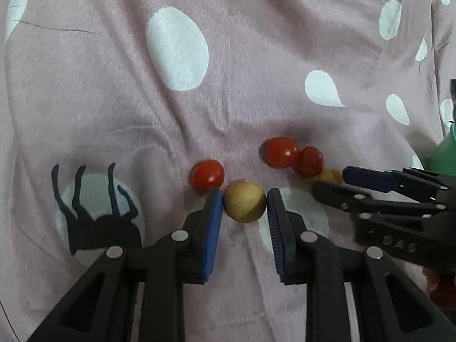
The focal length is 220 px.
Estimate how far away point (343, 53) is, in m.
0.27
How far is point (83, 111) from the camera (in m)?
0.12
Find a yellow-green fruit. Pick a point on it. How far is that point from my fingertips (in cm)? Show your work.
Where the fingertips would meet: at (246, 197), depth ≈ 13.1 cm
Yellow-green fruit: at (243, 197), depth ≈ 11.6 cm
Forward = object depth - fingertip depth = 11.6 - 13.1 = -1.5 cm
Right of the fingertips ≈ -0.1 cm
Down from the fingertips ≈ -0.4 cm
Total distance = √(forward² + right² + down²) = √((-1.5)² + (-0.1)² + (-0.4)²) = 1.6 cm
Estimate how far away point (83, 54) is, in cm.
11.6
